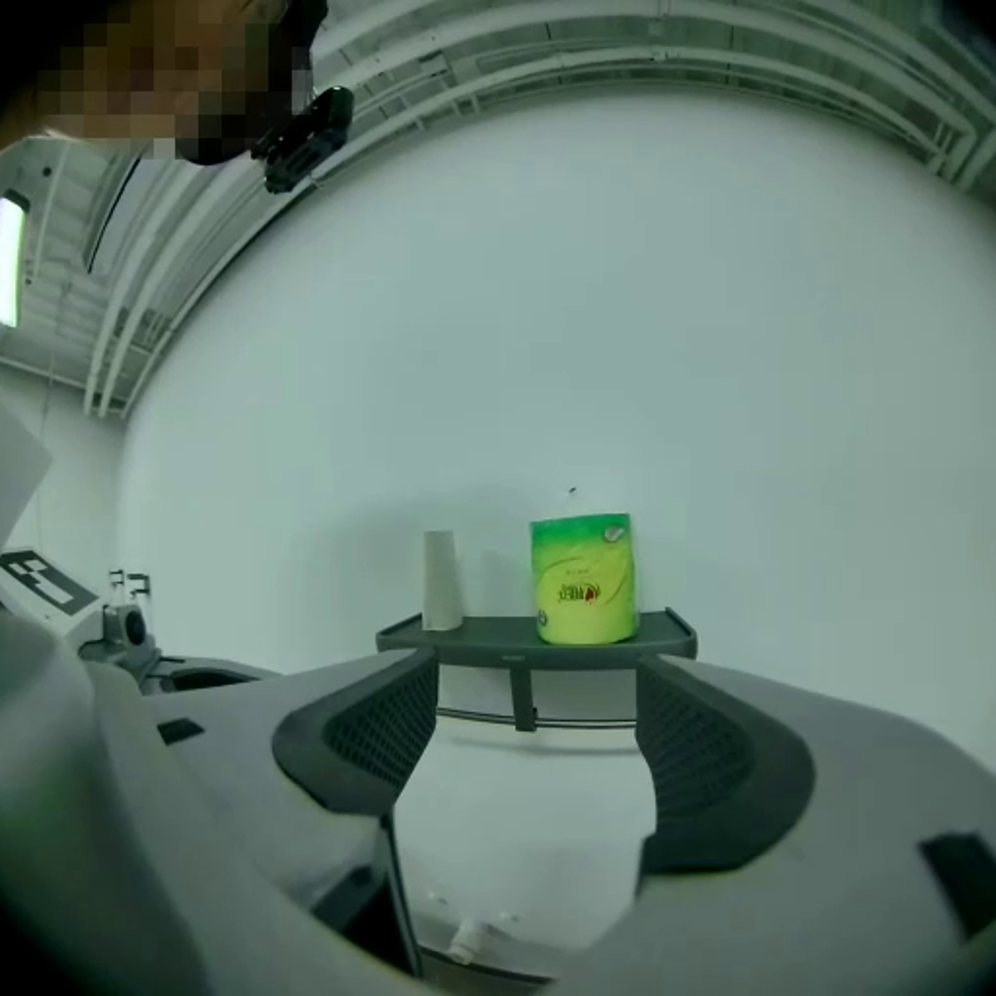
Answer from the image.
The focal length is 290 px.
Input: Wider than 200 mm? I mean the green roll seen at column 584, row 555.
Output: no
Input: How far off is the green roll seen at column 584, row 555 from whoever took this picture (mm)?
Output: 220 mm
